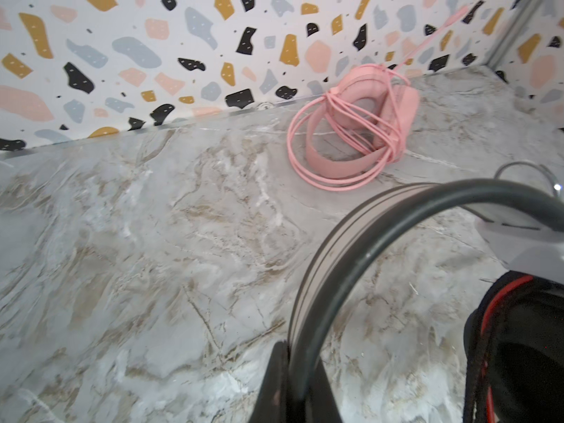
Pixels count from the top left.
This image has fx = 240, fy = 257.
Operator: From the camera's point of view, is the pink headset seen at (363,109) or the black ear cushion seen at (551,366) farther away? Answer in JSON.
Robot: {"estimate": "pink headset"}
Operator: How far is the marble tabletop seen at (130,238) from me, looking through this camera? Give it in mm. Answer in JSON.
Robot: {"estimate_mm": 351}
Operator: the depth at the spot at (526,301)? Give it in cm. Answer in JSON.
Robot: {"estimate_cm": 10.5}
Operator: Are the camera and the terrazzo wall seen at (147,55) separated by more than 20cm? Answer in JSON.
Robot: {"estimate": true}
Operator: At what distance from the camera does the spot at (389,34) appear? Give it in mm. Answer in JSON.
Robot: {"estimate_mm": 492}
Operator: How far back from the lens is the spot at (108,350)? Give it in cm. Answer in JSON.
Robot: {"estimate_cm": 28.1}
